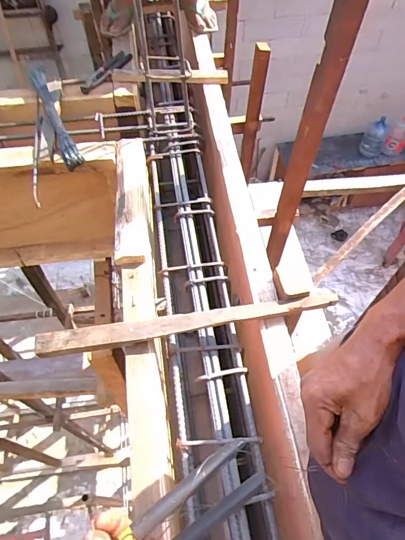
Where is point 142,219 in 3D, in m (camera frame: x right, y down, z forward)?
(-0.130, -0.108, 0.817)

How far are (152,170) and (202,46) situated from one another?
0.460m

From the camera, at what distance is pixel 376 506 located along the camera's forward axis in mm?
357

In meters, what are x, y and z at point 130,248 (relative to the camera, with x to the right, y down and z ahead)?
(-0.149, -0.044, 0.784)

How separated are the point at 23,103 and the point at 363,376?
1044mm

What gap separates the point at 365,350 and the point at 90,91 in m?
0.982

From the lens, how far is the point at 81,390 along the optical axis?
3.875 ft

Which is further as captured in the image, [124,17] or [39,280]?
[39,280]

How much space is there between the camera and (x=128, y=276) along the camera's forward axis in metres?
0.778

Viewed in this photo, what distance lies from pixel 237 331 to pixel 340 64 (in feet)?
2.366

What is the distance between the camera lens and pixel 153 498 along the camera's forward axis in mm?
575

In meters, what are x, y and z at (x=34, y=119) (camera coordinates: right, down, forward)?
(-0.451, -0.405, 1.025)

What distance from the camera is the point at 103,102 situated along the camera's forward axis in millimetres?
1030

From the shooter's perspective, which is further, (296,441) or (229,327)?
(229,327)

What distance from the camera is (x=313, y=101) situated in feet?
3.461

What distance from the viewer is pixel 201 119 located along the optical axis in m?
1.036

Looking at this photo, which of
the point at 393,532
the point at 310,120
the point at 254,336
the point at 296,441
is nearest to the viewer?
the point at 393,532

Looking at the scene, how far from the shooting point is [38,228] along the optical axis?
1.149 m

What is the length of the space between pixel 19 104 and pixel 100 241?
0.433 m

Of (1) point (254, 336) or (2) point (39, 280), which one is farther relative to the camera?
(2) point (39, 280)

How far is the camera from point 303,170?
1.244 m

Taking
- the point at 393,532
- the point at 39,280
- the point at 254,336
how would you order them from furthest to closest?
the point at 39,280 > the point at 254,336 > the point at 393,532

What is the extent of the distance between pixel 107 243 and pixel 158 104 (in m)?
0.444
